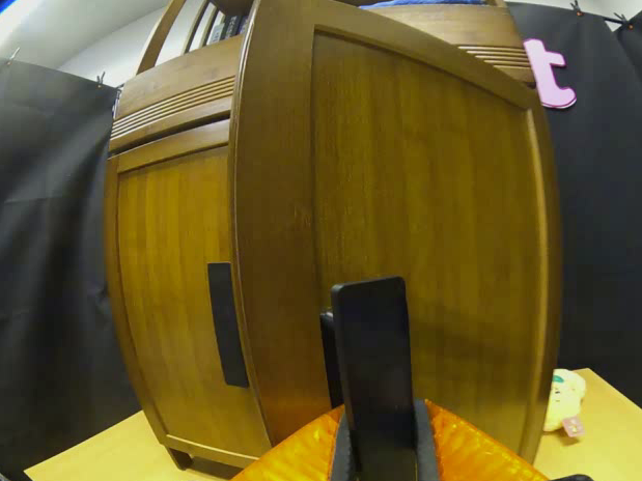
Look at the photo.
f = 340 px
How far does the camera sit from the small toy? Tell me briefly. Around 423 mm.
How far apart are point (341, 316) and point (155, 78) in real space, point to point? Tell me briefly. Around 491 mm.
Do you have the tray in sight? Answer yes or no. No.
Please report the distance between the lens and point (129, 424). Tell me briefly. Depth: 565 mm.
